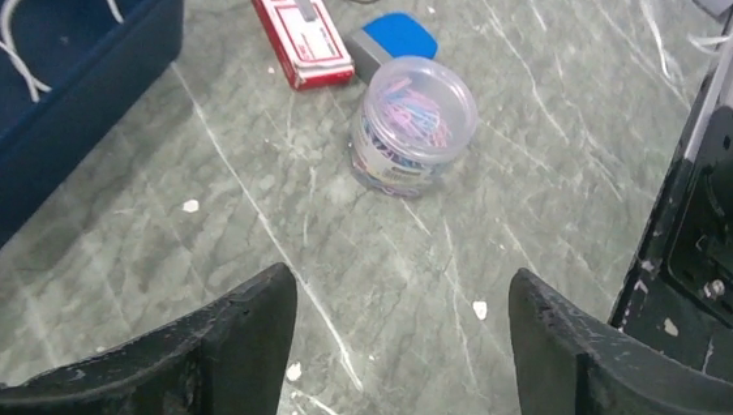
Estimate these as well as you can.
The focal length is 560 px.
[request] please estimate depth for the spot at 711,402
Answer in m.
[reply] around 0.061 meters
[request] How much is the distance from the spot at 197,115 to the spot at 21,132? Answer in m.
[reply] around 0.097 meters
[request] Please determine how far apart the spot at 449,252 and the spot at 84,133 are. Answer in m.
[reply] around 0.189 meters
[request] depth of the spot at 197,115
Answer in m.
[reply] around 0.307 meters
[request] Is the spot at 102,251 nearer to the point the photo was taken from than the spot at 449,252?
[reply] yes
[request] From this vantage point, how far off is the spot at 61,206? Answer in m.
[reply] around 0.267 meters
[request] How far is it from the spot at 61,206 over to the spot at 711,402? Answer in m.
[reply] around 0.272 meters
